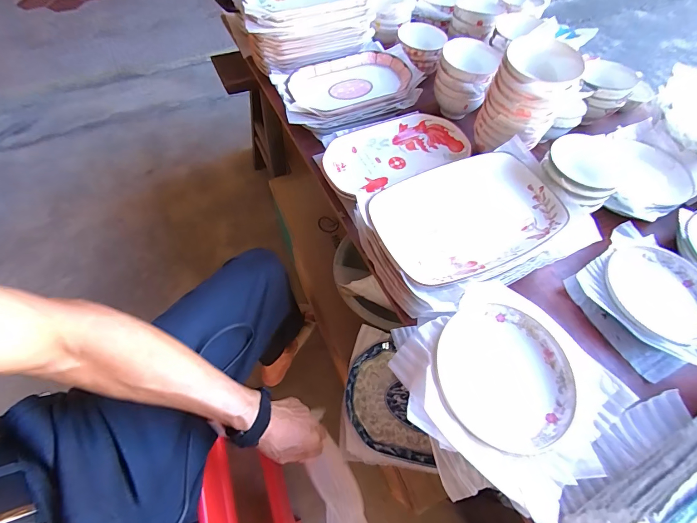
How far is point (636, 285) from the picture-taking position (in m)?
0.566

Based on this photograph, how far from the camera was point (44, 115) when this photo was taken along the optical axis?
1.537m

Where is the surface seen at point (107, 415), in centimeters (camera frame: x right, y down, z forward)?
(-27.7, 17.7, 39.4)

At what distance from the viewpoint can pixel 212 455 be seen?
521 millimetres

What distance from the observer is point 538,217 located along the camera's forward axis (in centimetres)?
56.6

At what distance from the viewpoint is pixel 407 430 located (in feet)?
1.913

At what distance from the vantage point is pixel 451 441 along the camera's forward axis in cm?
37.2

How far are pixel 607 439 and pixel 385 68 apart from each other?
2.712 feet

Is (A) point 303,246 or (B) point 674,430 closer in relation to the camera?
(B) point 674,430

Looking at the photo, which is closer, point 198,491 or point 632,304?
point 198,491

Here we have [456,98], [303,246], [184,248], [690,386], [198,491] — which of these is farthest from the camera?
[184,248]

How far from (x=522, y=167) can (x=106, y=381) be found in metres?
0.666

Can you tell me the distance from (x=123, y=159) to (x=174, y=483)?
148.3cm

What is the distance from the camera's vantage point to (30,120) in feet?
4.956

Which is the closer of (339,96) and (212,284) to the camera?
(212,284)

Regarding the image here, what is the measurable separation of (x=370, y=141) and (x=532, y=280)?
1.386ft

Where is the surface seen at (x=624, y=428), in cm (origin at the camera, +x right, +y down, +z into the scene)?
(37.8, 22.9, 47.0)

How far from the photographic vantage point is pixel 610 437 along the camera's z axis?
467 mm

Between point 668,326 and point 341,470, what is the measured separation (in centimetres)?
57.2

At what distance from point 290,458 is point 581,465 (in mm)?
353

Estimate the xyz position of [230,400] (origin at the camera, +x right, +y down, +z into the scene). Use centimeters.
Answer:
(-14.3, 16.9, 41.6)

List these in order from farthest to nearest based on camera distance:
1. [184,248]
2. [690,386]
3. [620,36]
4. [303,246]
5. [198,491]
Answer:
[620,36] > [184,248] > [303,246] > [690,386] > [198,491]

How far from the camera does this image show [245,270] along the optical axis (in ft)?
1.894
